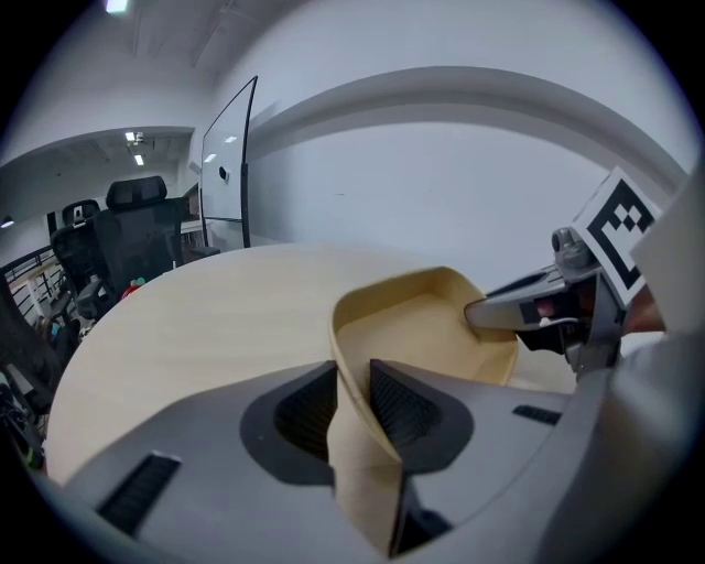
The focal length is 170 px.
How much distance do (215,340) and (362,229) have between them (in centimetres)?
75.1

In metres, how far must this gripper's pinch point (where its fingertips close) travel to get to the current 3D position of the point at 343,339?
0.034

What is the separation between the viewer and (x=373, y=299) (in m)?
0.144

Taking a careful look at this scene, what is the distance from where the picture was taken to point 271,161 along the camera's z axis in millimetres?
1008

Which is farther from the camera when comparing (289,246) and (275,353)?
(289,246)

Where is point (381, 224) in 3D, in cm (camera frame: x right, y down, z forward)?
(13.6, -26.9, 74.2)

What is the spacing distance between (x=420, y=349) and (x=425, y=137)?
0.786 m

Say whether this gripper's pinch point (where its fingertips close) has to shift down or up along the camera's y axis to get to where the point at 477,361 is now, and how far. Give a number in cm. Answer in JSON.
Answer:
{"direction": "down", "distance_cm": 2.8}

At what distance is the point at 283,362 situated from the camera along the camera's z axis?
172mm

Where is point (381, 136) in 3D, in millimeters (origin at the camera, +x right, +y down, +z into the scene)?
(132, -660, 601)

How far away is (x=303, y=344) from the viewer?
0.662 feet

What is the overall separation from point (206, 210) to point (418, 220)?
183.5cm

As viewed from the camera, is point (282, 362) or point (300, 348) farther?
point (300, 348)

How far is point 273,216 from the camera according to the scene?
1.158 m

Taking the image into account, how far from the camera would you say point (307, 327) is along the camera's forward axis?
23.1cm

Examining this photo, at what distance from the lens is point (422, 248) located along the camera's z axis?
26.58 inches

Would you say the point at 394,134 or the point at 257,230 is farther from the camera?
the point at 257,230

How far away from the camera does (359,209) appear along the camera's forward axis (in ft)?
2.560

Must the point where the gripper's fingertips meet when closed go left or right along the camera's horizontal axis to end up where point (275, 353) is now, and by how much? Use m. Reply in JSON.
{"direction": "left", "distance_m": 0.101}

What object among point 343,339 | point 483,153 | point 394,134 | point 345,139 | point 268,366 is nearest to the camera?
point 343,339

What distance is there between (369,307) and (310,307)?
0.159m

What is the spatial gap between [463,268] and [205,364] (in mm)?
782

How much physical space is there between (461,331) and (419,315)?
0.164ft

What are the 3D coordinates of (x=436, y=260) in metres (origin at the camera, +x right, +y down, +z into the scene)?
(0.355, -0.090, 0.652)

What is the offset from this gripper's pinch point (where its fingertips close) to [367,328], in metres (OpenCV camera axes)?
(0.005, -0.012, 0.033)

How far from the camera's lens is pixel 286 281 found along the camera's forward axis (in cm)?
35.9

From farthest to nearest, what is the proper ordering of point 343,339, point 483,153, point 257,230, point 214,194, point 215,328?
point 257,230, point 214,194, point 483,153, point 215,328, point 343,339
